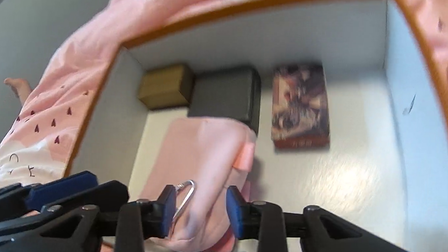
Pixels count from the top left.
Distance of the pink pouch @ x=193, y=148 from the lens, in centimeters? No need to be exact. 22 cm or so.
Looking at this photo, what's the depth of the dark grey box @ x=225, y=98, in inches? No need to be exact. Looks like 10 in.
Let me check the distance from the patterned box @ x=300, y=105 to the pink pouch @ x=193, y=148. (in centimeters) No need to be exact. They're about 11 cm apart.
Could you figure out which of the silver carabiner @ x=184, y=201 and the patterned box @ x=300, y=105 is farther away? The patterned box is further away.
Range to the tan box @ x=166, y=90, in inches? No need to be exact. 11 in, roughly.
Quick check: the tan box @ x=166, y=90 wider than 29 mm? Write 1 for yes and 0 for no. 1
